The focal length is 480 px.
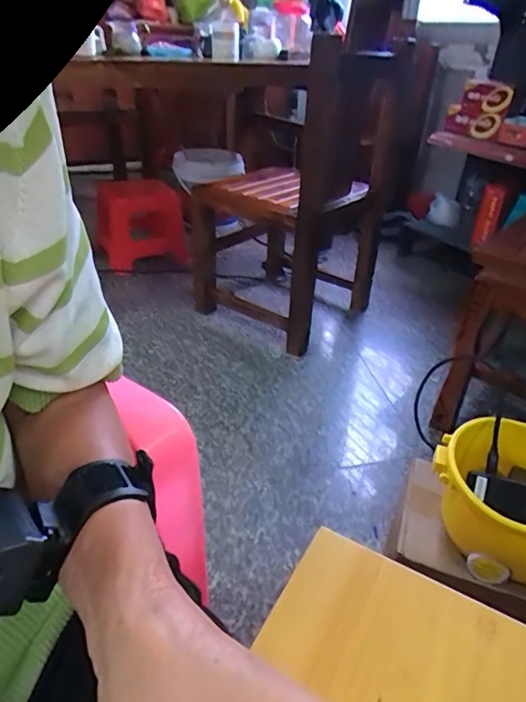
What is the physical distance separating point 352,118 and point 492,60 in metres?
0.928

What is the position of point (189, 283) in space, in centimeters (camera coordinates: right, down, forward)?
(-24.8, -22.8, 161.7)

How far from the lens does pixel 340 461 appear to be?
1.026 metres

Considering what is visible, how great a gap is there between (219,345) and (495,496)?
0.951 meters

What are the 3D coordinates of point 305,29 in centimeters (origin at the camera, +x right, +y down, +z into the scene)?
(15.5, -116.7, 171.7)

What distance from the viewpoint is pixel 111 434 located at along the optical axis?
305 mm

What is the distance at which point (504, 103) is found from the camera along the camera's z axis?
1.557m

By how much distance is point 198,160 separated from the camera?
6.369 feet

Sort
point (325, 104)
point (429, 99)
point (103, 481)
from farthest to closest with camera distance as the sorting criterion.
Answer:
point (429, 99)
point (325, 104)
point (103, 481)

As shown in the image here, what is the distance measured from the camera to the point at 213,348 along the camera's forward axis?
1.376m

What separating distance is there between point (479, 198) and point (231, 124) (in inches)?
44.99

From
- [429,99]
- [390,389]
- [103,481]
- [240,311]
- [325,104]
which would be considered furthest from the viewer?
[429,99]

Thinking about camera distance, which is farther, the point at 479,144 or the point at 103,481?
the point at 479,144

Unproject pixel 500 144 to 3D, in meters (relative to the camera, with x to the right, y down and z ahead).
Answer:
(0.767, -0.667, 1.516)

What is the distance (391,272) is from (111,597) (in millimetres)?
1692

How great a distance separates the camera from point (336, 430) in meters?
1.112

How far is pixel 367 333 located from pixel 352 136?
0.611 meters

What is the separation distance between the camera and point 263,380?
1253 mm

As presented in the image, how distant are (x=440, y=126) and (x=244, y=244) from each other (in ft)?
2.853

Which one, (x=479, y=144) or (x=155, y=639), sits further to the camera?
(x=479, y=144)

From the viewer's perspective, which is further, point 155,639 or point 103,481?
point 103,481

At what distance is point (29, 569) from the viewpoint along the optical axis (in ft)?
0.697

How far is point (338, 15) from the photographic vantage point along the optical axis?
6.655ft
